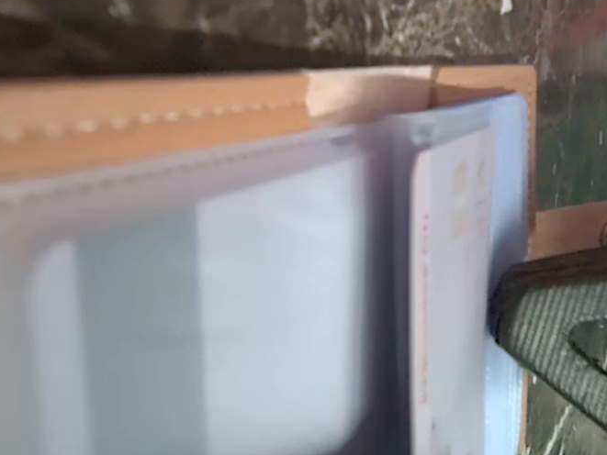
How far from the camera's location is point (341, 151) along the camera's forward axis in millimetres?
83

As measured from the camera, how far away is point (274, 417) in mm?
76

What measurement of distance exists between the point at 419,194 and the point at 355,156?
0.053 feet

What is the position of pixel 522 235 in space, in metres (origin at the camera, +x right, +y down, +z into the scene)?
(0.056, 0.002, 0.150)

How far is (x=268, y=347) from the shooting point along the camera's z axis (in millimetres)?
74

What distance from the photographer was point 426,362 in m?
0.104

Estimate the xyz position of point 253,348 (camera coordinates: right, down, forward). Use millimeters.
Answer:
(-5, 12, 72)

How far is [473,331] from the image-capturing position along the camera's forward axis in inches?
4.90

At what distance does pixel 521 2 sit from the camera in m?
0.157

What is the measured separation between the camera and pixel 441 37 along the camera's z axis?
0.120m

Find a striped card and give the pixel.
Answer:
(140, 352)

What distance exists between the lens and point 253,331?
0.236ft
